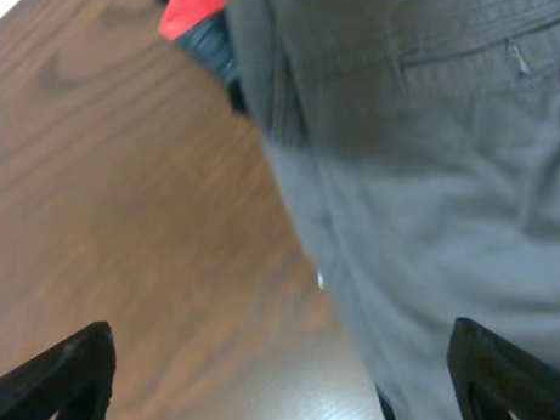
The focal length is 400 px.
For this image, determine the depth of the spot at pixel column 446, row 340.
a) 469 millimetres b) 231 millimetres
b
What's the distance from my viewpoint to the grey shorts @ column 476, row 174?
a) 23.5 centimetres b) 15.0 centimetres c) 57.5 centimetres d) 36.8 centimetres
a
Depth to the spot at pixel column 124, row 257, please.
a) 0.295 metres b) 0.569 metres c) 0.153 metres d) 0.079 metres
a
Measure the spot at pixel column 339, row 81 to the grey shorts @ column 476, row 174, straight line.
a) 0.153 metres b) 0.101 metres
b
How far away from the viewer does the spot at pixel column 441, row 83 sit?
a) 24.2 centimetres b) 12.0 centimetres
a
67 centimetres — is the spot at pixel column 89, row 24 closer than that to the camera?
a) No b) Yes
b
